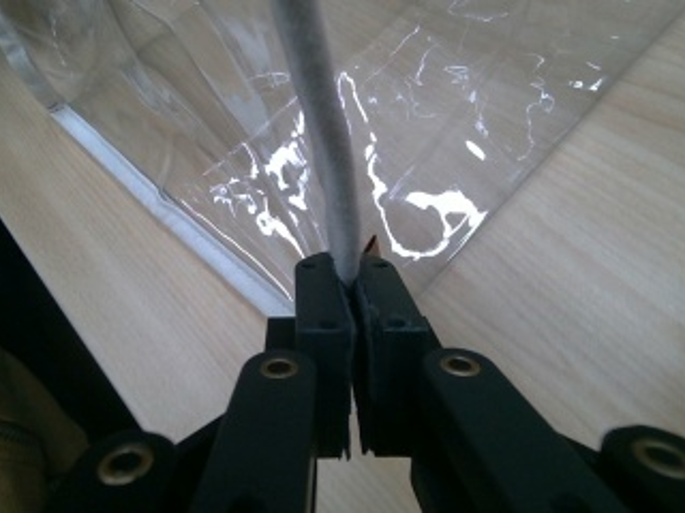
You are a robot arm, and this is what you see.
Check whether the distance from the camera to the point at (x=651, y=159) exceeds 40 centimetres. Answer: No
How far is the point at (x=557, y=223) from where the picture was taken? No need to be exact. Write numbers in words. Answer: Eighteen centimetres
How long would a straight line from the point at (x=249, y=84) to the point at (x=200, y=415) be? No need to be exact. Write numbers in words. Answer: Fifteen centimetres
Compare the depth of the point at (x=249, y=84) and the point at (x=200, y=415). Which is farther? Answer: The point at (x=249, y=84)
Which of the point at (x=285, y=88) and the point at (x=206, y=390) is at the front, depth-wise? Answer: The point at (x=206, y=390)
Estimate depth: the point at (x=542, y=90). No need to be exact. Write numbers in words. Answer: Twenty-one centimetres
